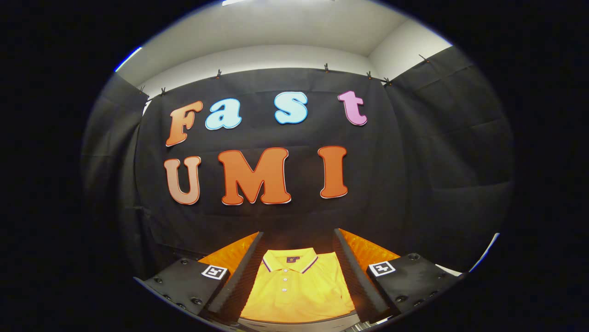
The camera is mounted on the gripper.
From where the picture was taken, the spot at pixel <302, 244> is about 80.4 cm away.
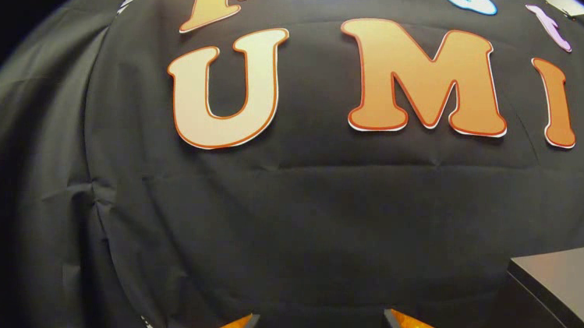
From where the picture was taken, the spot at pixel <266, 242> is about 58.8 cm away.
